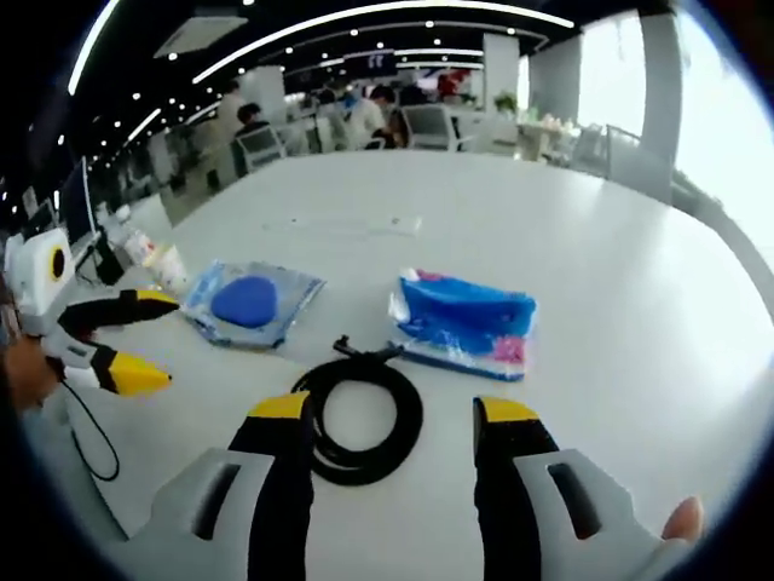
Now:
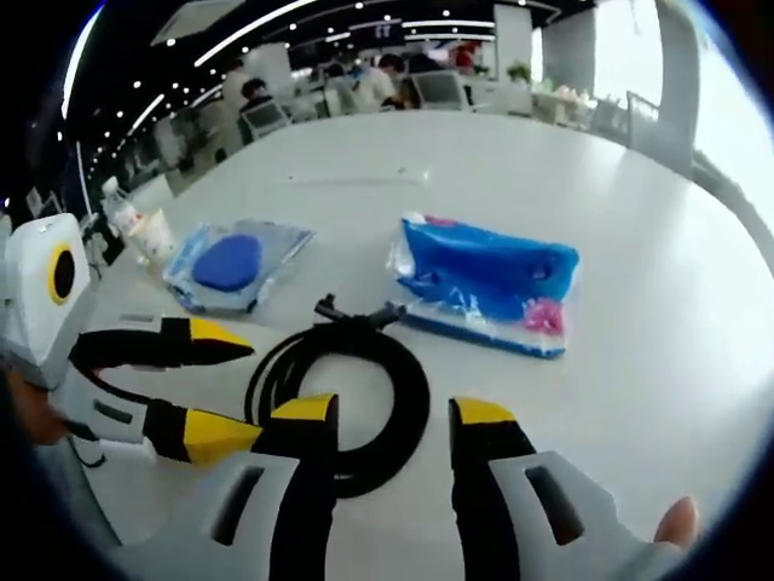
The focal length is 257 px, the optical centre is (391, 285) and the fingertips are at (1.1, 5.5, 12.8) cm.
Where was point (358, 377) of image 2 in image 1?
[369, 398]
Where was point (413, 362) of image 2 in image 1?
[410, 386]
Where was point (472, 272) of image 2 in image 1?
[454, 318]
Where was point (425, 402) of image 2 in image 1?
[419, 416]
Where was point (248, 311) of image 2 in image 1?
[273, 347]
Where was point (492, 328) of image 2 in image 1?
[469, 360]
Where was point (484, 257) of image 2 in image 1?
[463, 306]
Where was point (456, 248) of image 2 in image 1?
[442, 301]
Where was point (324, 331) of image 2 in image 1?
[341, 364]
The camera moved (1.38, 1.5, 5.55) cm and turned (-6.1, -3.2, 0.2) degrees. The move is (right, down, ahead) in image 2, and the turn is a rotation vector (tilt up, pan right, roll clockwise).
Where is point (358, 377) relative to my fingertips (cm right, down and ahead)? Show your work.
Same point in image 1: (369, 398)
Lens distortion: small
Without the rotation = (369, 398) rotated by (6.1, 3.2, -0.2) degrees = (384, 366)
Shift in x = 384 - 358 = 26 px
Pixels from centre = 384 - 391 = -7 px
Depth = (focal length · move right - pixels from centre · move ahead) / shift = (257 · 1.38 - (-7) · 5.55) / 26 = (354.66 - (-38.85)) / 26 = 393.51 / 26 = 15.1 cm
Right of the camera ≈ -2.1 cm
Down from the camera ≈ 5.7 cm
From the fingertips = (right, down, depth) - fingertips = (-2.1, 5.7, 15.1) - (1.1, 5.5, 12.8) = (-3.2, 0.2, 2.3) cm
Between the fingers? no
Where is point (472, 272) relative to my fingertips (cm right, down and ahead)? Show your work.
Same point in image 1: (454, 318)
Lens distortion: too large to triangulate
Estimated depth ≈ 17.6 cm
Right of the camera ≈ 5.7 cm
Down from the camera ≈ -0.9 cm
From the fingertips = (right, down, depth) - fingertips = (5.7, -0.9, 17.6) - (1.1, 5.5, 12.8) = (4.6, -6.4, 4.8) cm
Between the fingers? no
